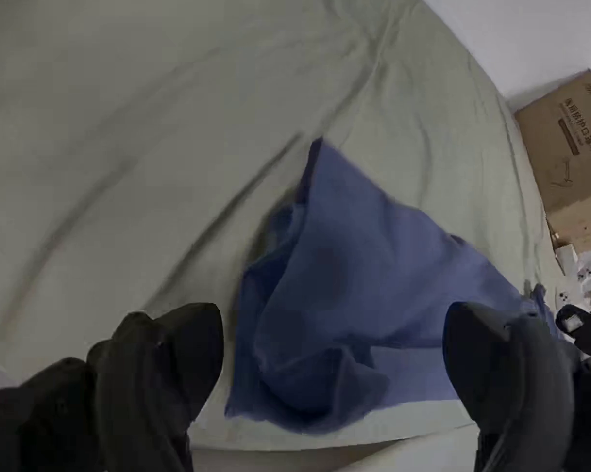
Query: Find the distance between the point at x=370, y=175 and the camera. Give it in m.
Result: About 0.219 m from the camera.
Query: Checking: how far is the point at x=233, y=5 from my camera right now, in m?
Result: 0.186 m, roughly.
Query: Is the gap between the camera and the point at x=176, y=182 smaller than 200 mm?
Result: yes
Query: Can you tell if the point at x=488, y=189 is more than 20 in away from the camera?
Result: no
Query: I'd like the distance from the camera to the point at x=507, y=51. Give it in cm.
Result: 71.9 cm.
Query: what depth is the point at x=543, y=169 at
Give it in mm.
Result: It's about 777 mm away.
